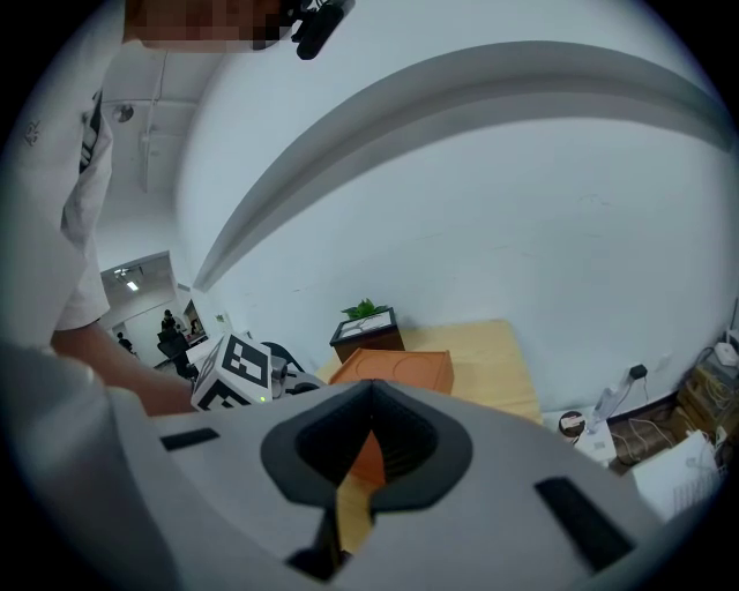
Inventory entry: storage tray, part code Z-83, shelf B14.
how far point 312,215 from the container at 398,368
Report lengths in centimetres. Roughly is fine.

approximately 68 cm

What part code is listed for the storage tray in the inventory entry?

The part code listed for the storage tray is Z-83.

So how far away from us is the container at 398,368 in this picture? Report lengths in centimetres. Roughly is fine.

approximately 36 cm

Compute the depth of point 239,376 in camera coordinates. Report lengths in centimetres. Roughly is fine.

approximately 13 cm

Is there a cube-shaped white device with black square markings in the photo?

Yes, a white device with black square markings is on the left side.

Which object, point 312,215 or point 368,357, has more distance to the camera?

point 312,215

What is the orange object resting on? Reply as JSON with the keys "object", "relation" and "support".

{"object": "orange tray or box", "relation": "on", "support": "light wooden table"}

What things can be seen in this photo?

In view are a gripper, a person's arm, a white device with black markings, a wooden table, an orange tray or box, a dark box with green leaves by it, a pale wall, and some cables and boxes on the right.

